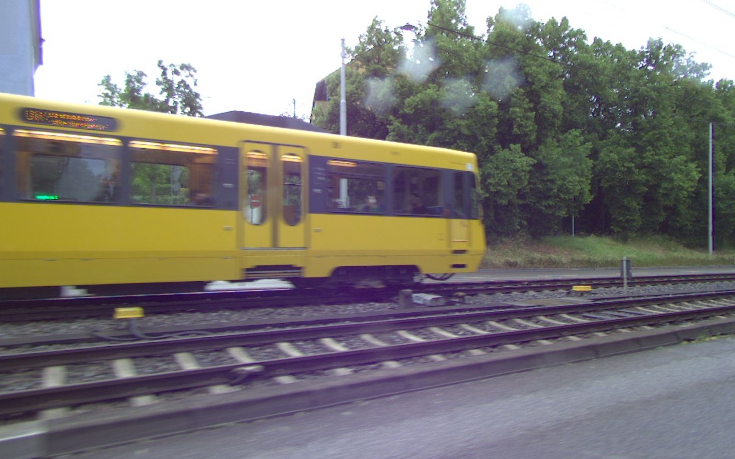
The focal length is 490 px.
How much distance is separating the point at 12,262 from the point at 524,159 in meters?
25.0

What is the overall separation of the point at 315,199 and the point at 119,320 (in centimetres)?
562

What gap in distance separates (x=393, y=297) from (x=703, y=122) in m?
40.5

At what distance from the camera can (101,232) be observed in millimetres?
8083

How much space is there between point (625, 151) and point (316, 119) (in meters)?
34.4

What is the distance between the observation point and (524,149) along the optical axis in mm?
31795

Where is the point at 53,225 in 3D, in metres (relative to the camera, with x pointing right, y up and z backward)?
(-5.11, 0.06, -7.70)

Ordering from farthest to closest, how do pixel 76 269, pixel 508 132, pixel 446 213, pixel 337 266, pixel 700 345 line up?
pixel 508 132 > pixel 446 213 > pixel 337 266 > pixel 76 269 > pixel 700 345

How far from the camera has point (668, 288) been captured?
14358mm

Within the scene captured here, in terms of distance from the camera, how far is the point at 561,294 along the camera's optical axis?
12.0 m

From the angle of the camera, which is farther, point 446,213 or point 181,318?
point 446,213

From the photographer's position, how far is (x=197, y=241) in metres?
8.92

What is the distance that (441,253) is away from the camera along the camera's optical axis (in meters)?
12.1

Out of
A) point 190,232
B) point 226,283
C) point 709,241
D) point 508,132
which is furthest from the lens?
point 709,241

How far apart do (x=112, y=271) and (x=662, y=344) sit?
8.63 metres

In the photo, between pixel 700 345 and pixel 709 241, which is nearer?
pixel 700 345

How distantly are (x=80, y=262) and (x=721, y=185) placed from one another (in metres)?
47.6

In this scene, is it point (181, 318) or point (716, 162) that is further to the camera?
point (716, 162)

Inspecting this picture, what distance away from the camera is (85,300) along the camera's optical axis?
375 inches

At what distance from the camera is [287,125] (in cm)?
1037

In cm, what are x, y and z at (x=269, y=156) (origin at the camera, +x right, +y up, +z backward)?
(-197, 141, -974)

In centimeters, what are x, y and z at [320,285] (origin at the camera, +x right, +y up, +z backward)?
(-121, -138, -1231)

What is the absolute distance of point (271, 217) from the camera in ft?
31.8
